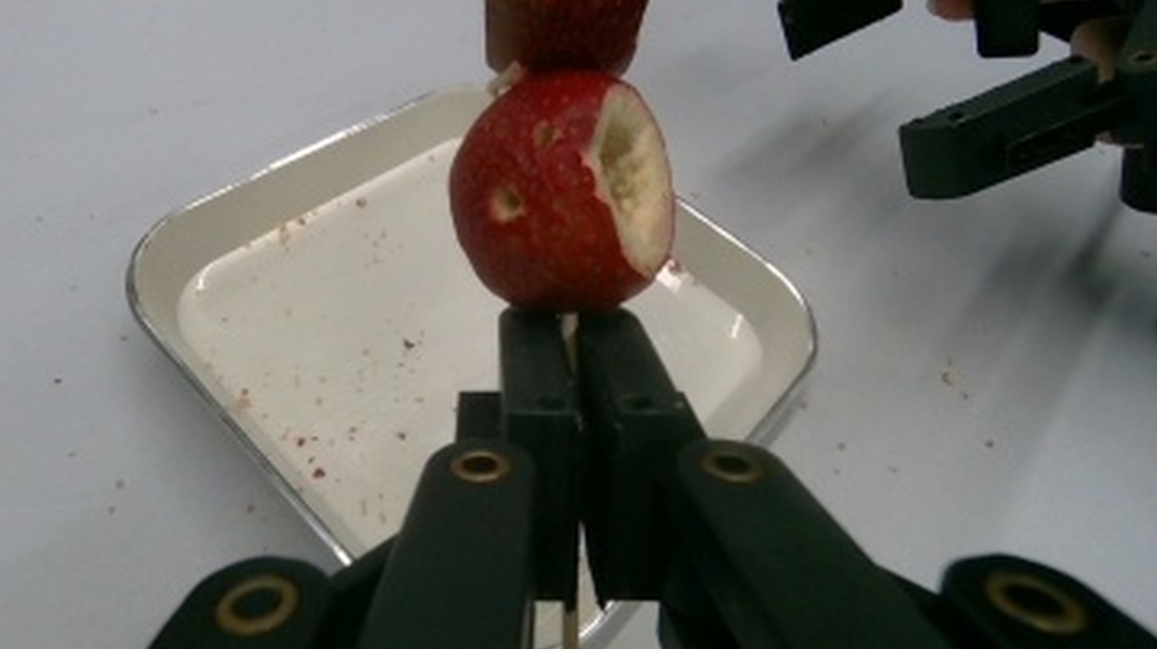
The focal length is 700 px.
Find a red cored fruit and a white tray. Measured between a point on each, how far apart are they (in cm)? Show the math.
Red cored fruit: pixel (560, 178), depth ≈ 8.1 cm
White tray: pixel (310, 300), depth ≈ 19.9 cm
Difference in the image plane ≈ 6.0 cm
Depth difference = 19.9 − 8.1 = 11.8 cm
Distance = √(difference in the image plane² + depth difference²) = √(6.0² + 11.8²) = 13.2 cm
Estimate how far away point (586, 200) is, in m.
0.081
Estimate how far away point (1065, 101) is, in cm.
16.9
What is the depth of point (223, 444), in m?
0.171
